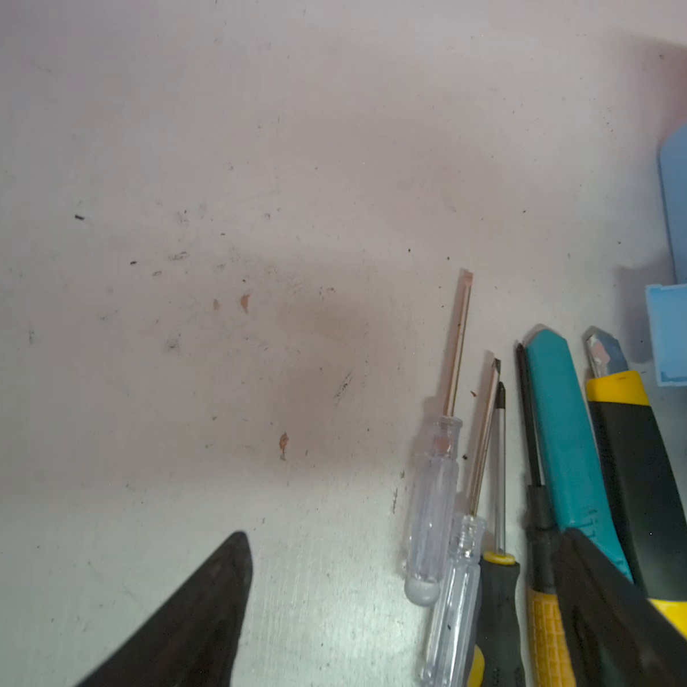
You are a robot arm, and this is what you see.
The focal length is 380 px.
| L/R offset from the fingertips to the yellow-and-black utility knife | right 12.1 centimetres |
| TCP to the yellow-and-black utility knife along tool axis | 7.8 centimetres |
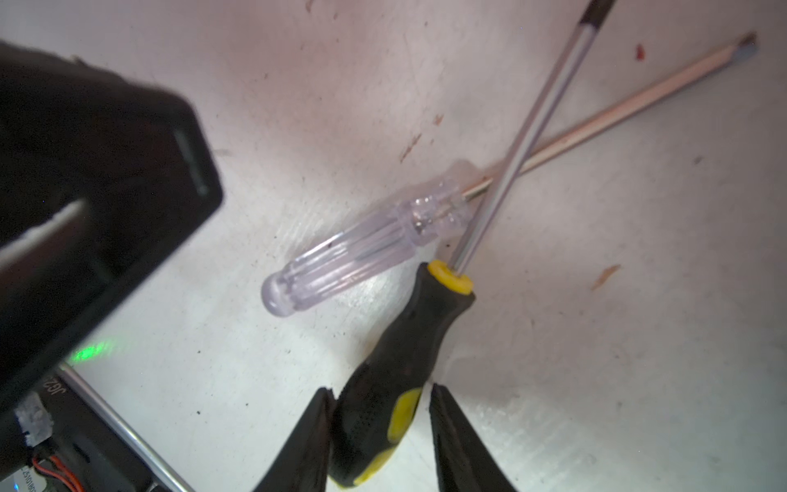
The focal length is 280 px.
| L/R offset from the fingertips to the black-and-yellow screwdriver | right 0.5 centimetres |
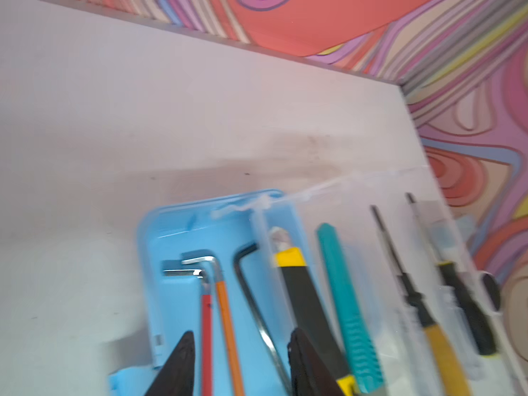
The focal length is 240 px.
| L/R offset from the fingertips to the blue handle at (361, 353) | right 10.7 centimetres |
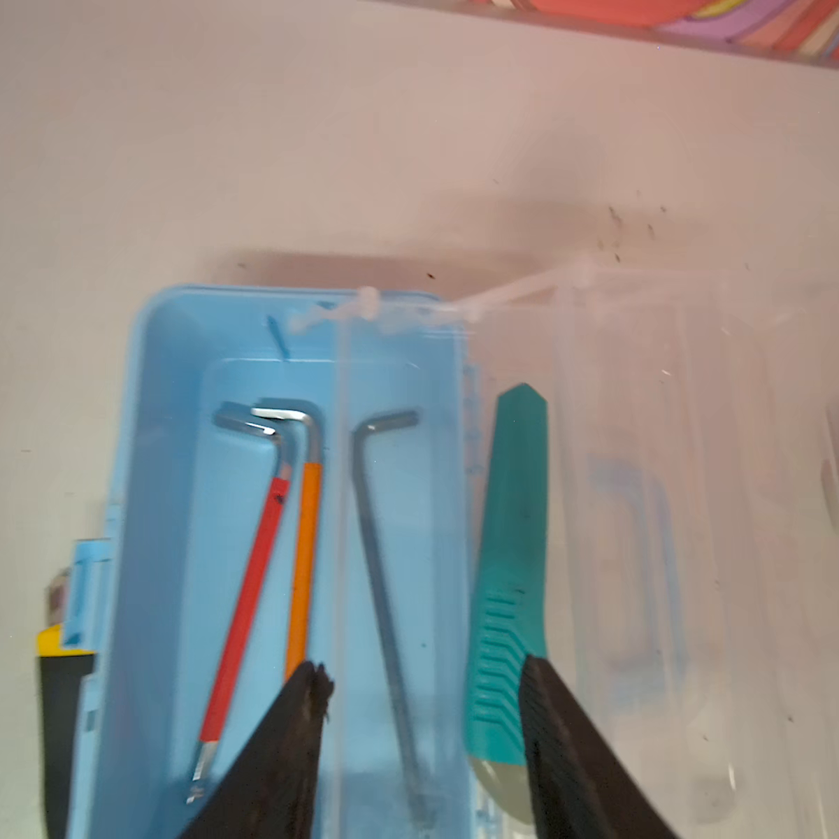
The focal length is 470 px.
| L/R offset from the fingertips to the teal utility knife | right 3.8 centimetres |
